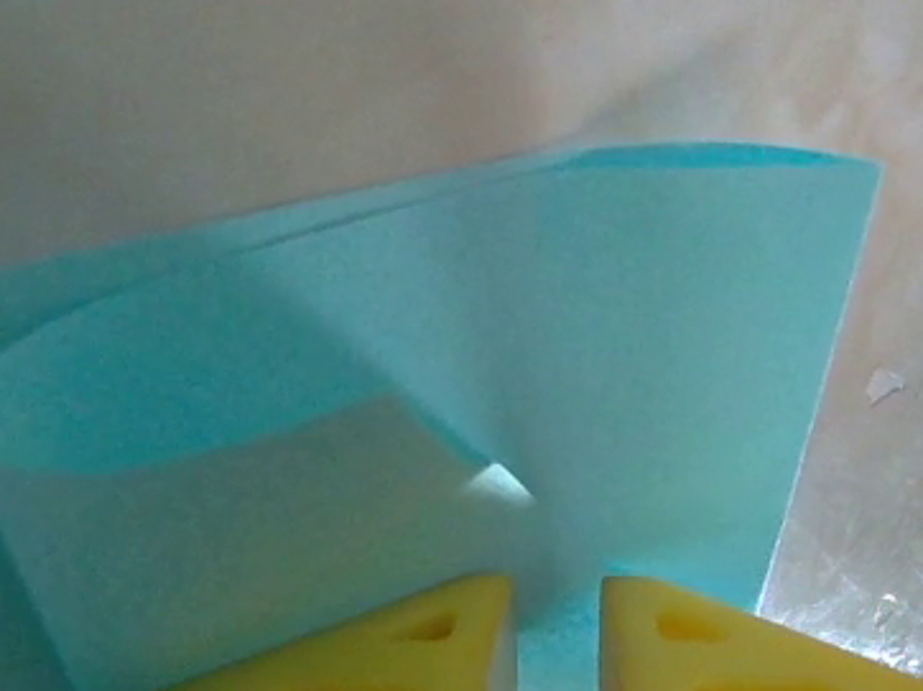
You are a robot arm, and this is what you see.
The lateral offset of the paper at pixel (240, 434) from the gripper fingertips is 0.8 in left.
